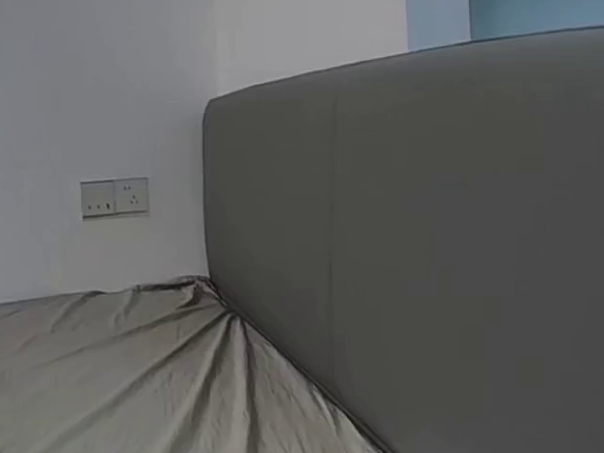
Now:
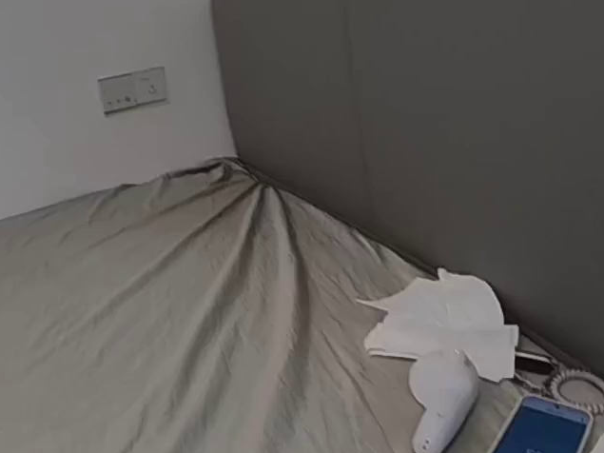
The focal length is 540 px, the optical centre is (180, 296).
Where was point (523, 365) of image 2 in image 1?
out of view
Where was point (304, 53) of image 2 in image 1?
[288, 200]
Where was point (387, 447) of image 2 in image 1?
out of view
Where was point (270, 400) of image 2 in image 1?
out of view
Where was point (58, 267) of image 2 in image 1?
[12, 382]
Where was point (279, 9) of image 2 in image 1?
[268, 149]
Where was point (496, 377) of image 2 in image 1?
out of view
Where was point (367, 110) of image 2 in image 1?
[342, 277]
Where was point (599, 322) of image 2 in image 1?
out of view
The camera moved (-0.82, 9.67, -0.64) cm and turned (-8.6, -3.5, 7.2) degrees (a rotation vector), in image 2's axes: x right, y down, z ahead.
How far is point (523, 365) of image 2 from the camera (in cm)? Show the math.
Same point in image 1: out of view, so can't triangulate
Depth ≈ 46.6 cm
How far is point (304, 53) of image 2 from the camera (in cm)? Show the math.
Same point in image 1: (288, 200)
Lens distortion: too large to triangulate
Depth ≈ 83.0 cm
